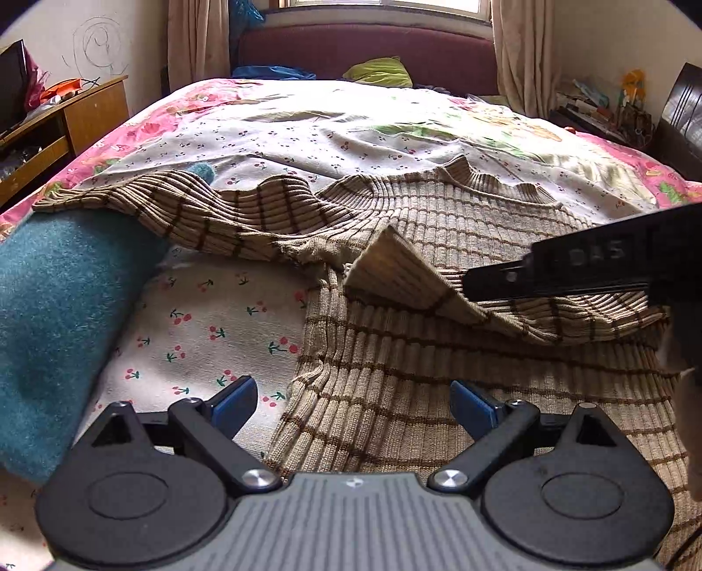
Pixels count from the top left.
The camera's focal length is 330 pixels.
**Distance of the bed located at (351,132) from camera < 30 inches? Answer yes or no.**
Yes.

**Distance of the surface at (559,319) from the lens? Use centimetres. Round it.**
About 19 centimetres.

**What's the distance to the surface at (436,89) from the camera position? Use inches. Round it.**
About 59 inches.

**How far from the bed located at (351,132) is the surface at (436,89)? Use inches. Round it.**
About 57 inches.

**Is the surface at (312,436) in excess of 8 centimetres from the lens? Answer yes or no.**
Yes.

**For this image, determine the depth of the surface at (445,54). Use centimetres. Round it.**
About 147 centimetres.

